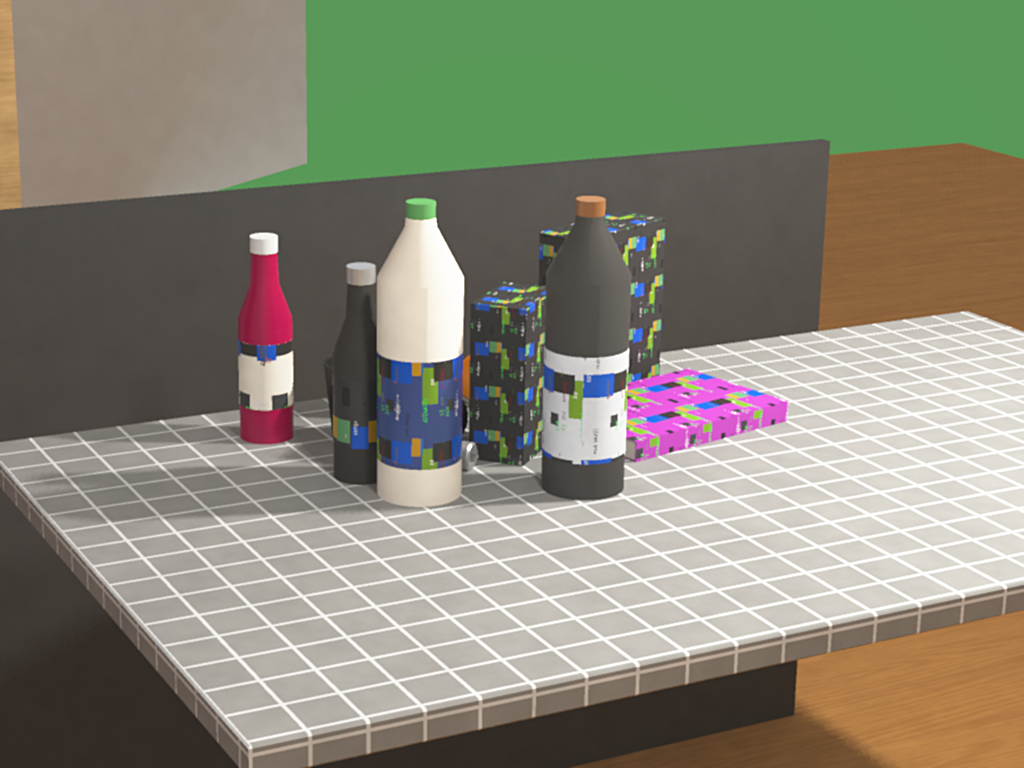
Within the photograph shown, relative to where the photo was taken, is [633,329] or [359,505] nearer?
[359,505]

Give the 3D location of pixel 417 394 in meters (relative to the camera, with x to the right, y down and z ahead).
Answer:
(-0.096, 0.011, 2.152)

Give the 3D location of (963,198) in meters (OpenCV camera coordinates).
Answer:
(1.589, -0.653, 7.475)

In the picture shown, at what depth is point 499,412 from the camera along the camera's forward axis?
2305 millimetres

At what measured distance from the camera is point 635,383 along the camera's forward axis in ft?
8.309

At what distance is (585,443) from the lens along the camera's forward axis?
7.202 ft

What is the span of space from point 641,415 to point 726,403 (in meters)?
0.114

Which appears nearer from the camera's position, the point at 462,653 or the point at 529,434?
the point at 462,653

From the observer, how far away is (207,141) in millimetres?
7282

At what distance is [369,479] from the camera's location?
2248 millimetres

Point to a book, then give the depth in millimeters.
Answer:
(692, 412), 2429 millimeters

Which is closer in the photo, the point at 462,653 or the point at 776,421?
the point at 462,653

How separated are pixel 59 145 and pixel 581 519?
4745 mm

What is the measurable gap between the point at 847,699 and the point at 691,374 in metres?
1.189

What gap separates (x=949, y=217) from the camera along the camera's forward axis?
23.539 ft

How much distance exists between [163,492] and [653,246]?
0.685m

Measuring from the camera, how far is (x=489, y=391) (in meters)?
2.302

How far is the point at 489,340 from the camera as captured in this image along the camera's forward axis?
2286 mm
